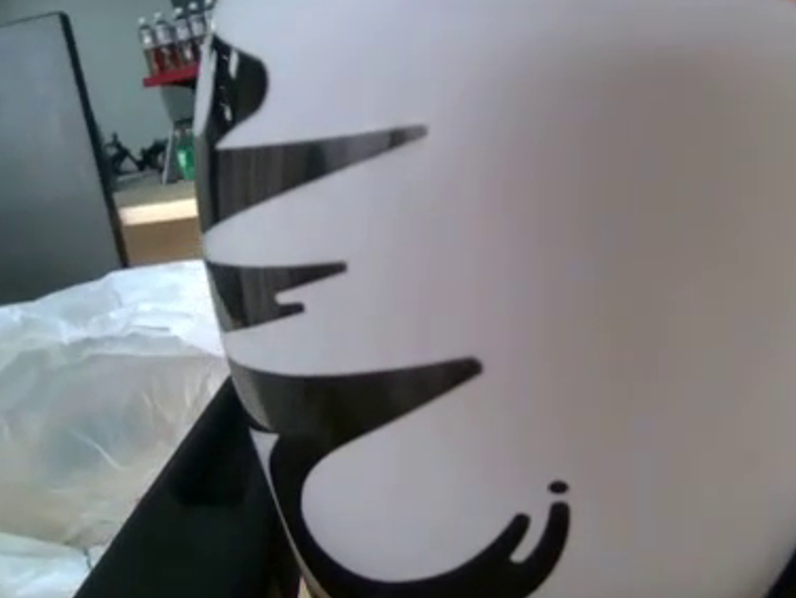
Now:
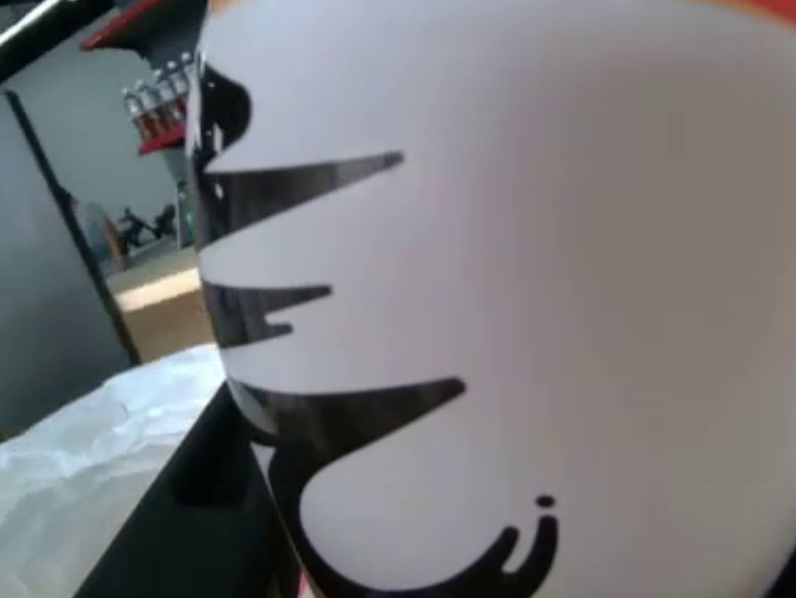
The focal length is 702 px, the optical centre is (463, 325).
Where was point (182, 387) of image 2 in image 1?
[172, 291]
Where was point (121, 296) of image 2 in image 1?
[123, 210]
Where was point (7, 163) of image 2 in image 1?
[48, 73]
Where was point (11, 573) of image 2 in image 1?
[1, 413]
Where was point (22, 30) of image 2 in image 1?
out of view
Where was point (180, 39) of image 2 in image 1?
out of view
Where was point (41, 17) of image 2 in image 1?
out of view
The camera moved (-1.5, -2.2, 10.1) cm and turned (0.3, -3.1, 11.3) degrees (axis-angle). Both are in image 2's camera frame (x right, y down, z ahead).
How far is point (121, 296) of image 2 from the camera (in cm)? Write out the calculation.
Same point in image 1: (123, 210)
Lens distortion: small
Corrected for the turn = (123, 210) rotated by (-0.3, 3.1, -11.3) degrees = (154, 280)
Shift in x = 154 - 121 = 33 px
Pixels from centre = 154 - 463 = -309 px
Depth = (focal length * move right - pixels from centre * move ahead) / shift = (702 * (-1.5) - (-309) * 10.1) / 33 = (-1053 - (-3120.9)) / 33 = 2067.9 / 33 = 62.7 cm
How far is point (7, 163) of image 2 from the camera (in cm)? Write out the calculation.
Same point in image 1: (48, 73)
Lens distortion: small
Corrected for the turn = (48, 73) rotated by (-0.3, 3.1, -11.3) degrees = (59, 165)
Shift in x = 59 - 7 = 52 px
Pixels from centre = 59 - 463 = -404 px
Depth = (focal length * move right - pixels from centre * move ahead) / shift = (702 * (-1.5) - (-404) * 10.1) / 52 = (-1053 - (-4080.4)) / 52 = 3027.4 / 52 = 58.2 cm
